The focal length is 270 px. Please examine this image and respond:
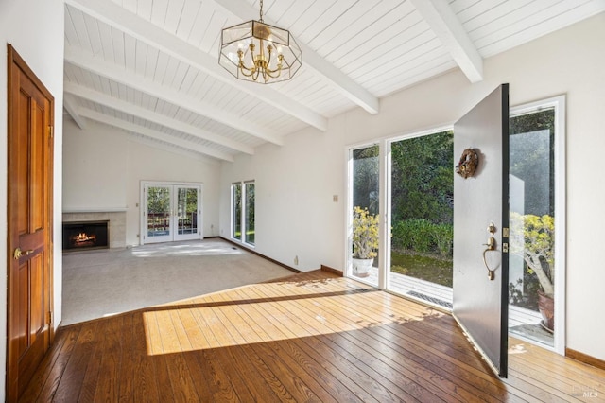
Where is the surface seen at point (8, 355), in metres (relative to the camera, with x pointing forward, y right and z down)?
(1.55, -1.67, 0.87)

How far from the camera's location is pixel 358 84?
3455 mm

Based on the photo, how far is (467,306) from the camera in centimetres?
253

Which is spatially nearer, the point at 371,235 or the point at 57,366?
the point at 57,366

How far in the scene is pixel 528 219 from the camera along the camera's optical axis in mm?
2428

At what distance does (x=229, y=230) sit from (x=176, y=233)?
173cm

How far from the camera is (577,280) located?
2.13 m

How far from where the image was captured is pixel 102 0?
2631 millimetres

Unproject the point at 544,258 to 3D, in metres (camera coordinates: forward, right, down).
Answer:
(2.35, 2.08, 0.49)

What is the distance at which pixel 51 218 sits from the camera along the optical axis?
7.54 ft

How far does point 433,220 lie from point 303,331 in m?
2.09

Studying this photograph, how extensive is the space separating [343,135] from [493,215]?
266 cm

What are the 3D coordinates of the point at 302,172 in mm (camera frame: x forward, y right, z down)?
(5355, -9, -565)

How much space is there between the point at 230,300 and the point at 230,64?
263cm

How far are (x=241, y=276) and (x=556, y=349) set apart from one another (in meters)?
4.42

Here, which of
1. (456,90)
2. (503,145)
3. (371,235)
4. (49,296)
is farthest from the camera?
(371,235)

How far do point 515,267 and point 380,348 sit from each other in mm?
1445

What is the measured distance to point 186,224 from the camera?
9.21 metres

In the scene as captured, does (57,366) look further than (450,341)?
No

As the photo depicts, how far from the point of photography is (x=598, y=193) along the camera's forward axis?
202 cm

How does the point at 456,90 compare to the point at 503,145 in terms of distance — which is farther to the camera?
the point at 456,90

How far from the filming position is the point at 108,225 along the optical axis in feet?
25.2

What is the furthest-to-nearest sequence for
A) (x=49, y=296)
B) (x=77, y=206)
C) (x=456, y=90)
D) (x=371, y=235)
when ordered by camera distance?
(x=77, y=206), (x=371, y=235), (x=456, y=90), (x=49, y=296)
